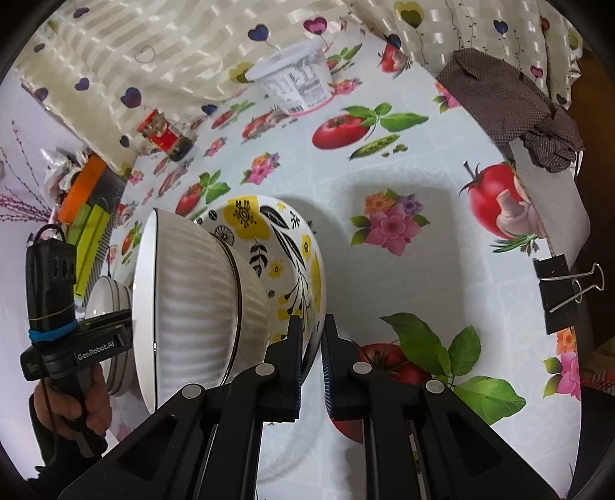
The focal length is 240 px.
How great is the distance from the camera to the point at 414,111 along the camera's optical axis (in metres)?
0.196

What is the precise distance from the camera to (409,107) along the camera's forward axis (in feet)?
0.661

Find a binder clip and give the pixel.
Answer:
(558, 291)

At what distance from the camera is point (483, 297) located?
116 mm

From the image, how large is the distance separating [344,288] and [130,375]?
0.294 meters

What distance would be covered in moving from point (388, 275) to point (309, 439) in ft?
0.412

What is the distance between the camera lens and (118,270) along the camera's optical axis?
0.398 m

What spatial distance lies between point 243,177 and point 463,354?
292 mm

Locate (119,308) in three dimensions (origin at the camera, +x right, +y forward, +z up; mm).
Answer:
(-238, 226, -60)

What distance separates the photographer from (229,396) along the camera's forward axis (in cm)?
6.3

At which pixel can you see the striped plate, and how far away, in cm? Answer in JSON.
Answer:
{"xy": [110, 297], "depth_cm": 22.5}

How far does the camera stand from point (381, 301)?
0.482 feet

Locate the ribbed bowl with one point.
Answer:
(195, 307)

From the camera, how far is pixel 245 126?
358 mm

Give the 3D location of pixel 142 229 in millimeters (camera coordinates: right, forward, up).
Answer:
(-338, 398, 65)

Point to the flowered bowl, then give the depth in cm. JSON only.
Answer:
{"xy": [284, 246], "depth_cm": 16.5}

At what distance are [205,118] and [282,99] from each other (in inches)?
15.29

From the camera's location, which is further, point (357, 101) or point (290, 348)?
point (357, 101)

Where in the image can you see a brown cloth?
(511, 104)

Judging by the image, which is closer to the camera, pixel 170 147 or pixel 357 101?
pixel 357 101

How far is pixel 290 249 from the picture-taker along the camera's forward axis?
0.160 meters

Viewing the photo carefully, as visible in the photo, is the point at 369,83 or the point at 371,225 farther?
the point at 369,83

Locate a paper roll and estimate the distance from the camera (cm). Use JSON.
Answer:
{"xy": [295, 80], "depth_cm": 23.2}
